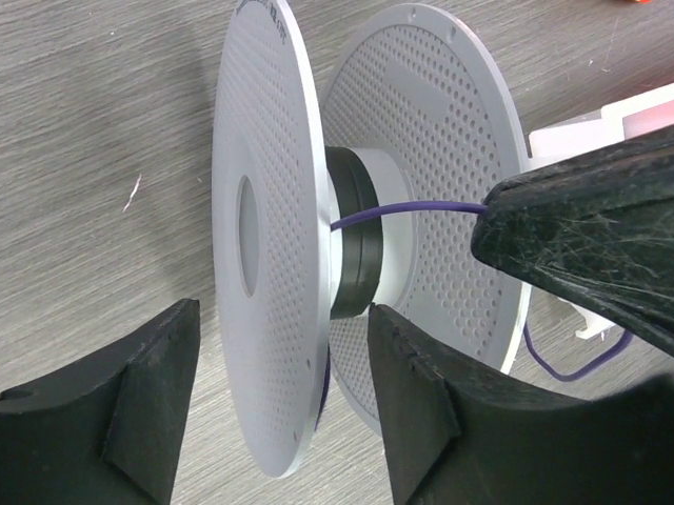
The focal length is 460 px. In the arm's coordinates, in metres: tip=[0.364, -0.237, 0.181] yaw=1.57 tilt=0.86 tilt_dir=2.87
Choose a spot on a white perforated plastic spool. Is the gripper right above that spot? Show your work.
White perforated plastic spool: pixel (418, 102)
Where the gripper would land: (282, 309)
Gap right in the picture ≈ 0.063 m
Gap up in the picture ≈ 0.076 m
Picture right, in the arm's axes = (cos(yaw), sin(yaw)) = (cos(1.57), sin(1.57)) = (0.001, 1.000)
Picture up, in the arm's axes = (-sin(yaw), cos(yaw)) = (-1.000, 0.001)
Move = gap right × picture right + gap up × picture up = 0.063 × (0.001, 1.000) + 0.076 × (-1.000, 0.001) = (-0.076, 0.063) m
Goal = tip + move = (0.364, -0.237) + (-0.076, 0.063) = (0.288, -0.174) m
Length of the move = √((-0.076)² + 0.063²) = 0.099 m
Lined up (within 0.02 m)? 0.099 ≥ 0.02, so no
